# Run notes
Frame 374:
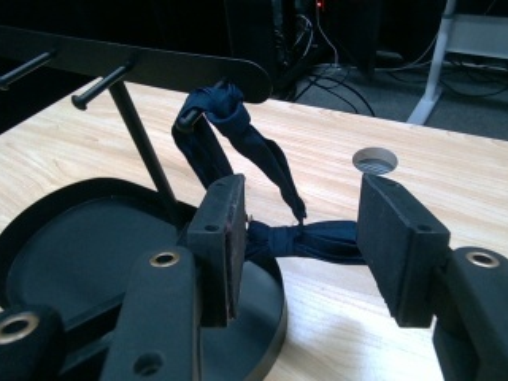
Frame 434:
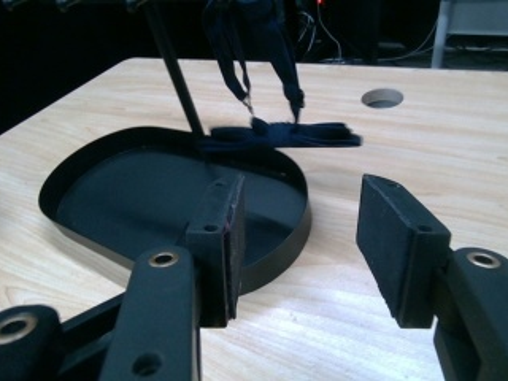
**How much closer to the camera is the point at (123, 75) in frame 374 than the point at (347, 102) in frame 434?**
21.7 cm.

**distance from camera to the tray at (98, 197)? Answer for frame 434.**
About 38.2 cm.

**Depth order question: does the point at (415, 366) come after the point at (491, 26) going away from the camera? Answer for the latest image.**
No.

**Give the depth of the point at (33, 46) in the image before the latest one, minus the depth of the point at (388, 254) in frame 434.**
15.7 cm.

